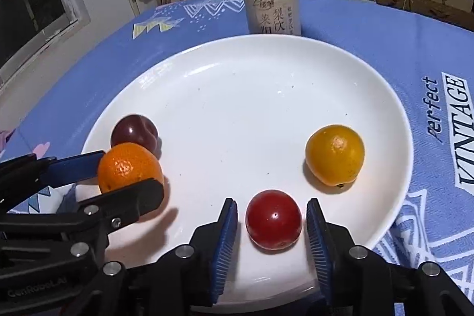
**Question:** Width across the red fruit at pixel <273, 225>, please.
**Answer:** 29 millimetres

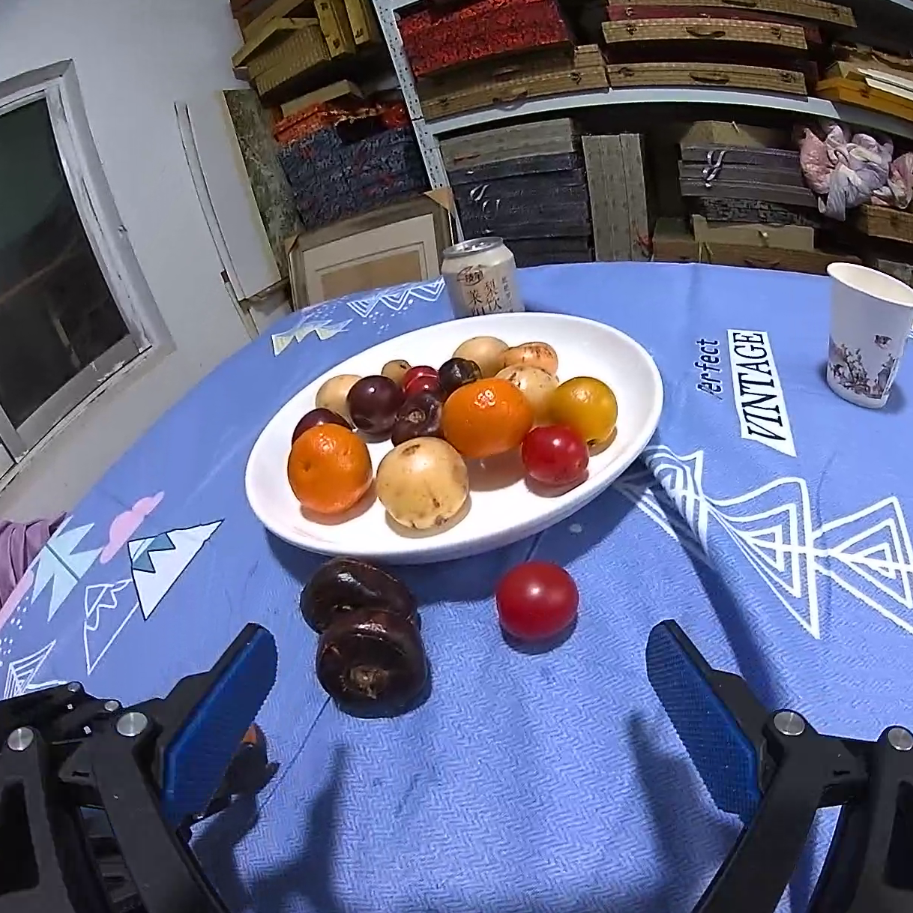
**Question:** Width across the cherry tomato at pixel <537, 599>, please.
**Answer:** 31 millimetres

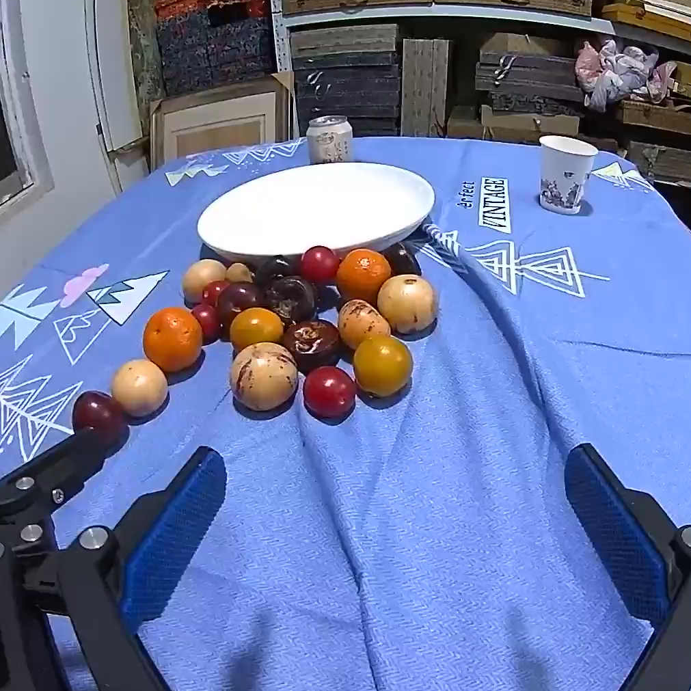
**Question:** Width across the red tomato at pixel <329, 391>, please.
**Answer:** 32 millimetres

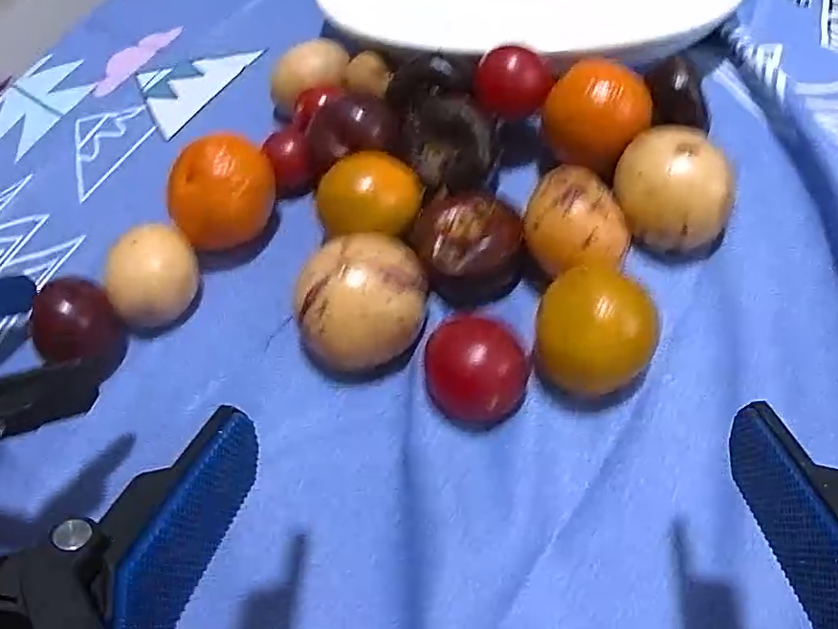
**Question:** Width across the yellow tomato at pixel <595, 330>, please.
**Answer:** 36 millimetres

